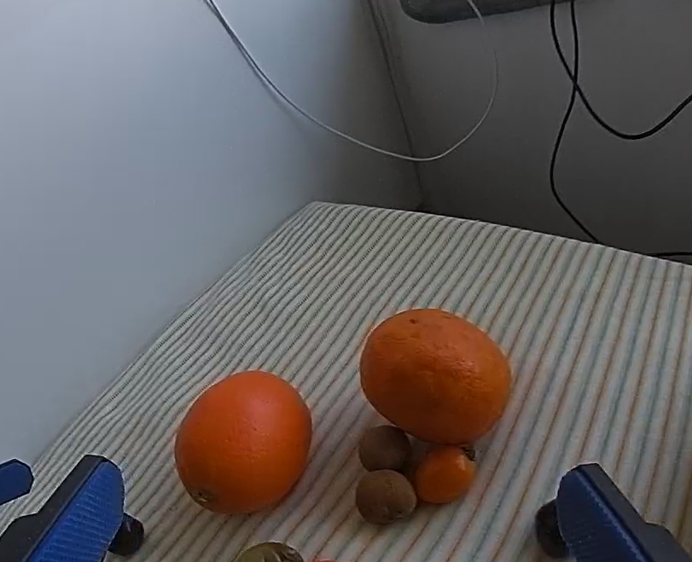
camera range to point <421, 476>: 22.9 cm.
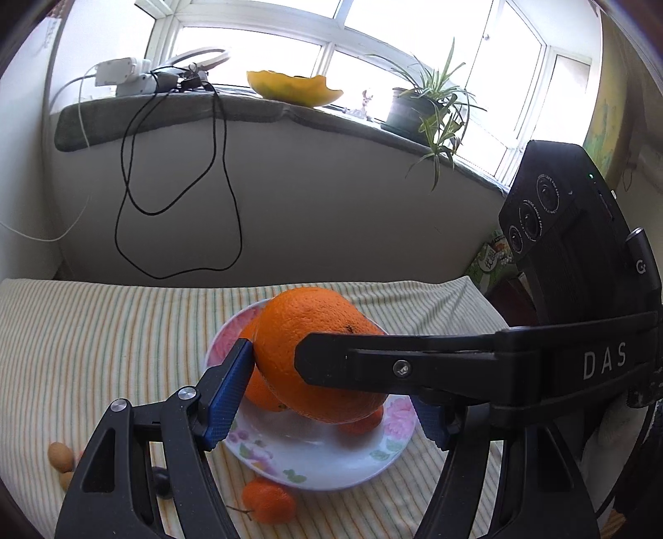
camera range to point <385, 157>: 45.0 cm.
